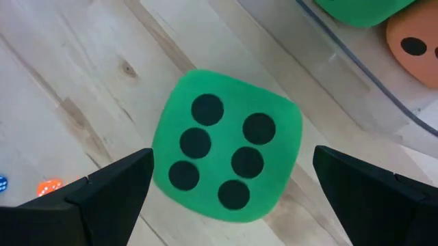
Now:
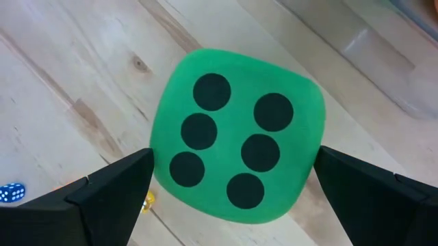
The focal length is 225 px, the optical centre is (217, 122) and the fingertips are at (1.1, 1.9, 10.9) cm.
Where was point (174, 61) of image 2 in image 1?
[161, 68]
